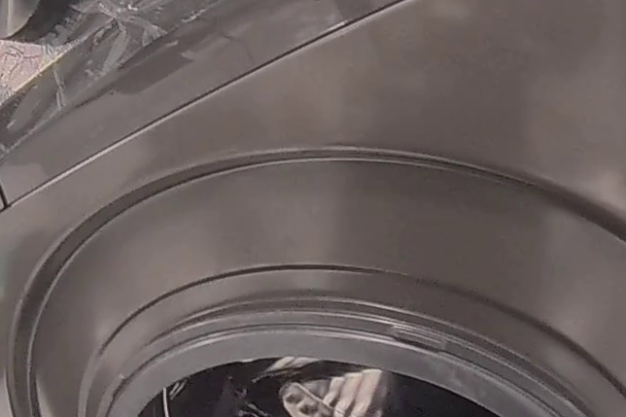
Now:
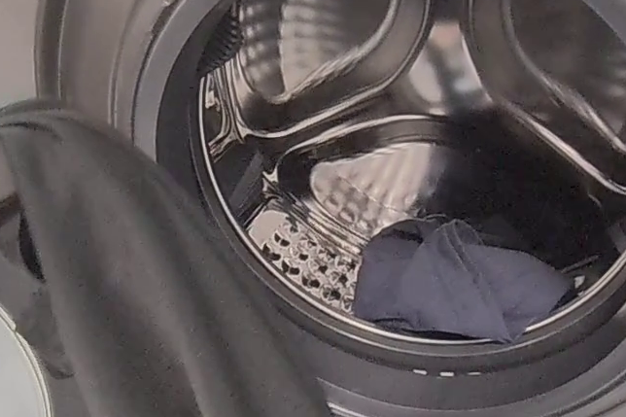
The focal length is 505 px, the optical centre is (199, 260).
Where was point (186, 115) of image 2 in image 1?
out of view
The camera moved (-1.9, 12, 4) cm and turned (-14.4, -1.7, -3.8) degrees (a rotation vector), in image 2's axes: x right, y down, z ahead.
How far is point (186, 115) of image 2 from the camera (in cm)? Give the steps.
Same point in image 1: out of view, so can't triangulate
Depth by eye ≈ 32.4 cm
